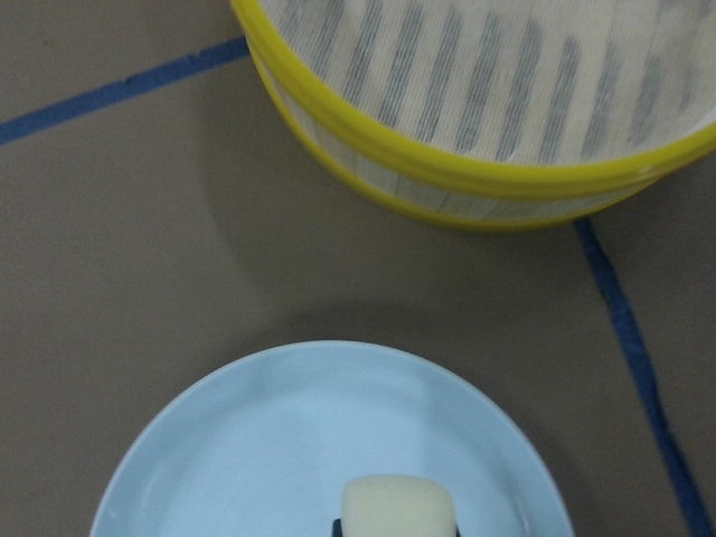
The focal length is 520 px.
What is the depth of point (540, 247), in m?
0.222
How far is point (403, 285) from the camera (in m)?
0.222
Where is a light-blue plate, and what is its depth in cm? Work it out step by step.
Pixel: (252, 453)
Opposite edges: (138, 439), (525, 439)
Span in the image = 525 - 138 = 387 px
Real span ~ 14.5 cm
Distance from the camera = focal length * real span / span in the image = 520 * 14.5 / 387 = 19.5 cm
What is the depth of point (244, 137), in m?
0.230
